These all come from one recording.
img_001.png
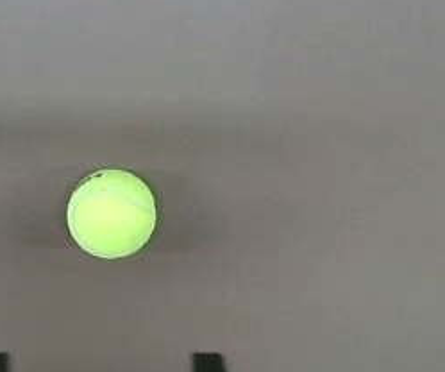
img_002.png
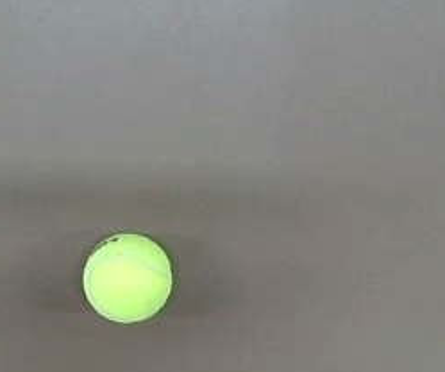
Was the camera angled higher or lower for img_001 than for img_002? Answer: lower
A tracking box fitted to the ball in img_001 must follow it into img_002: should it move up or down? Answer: down
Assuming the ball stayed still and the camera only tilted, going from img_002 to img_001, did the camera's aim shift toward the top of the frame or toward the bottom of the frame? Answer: toward the bottom of the frame
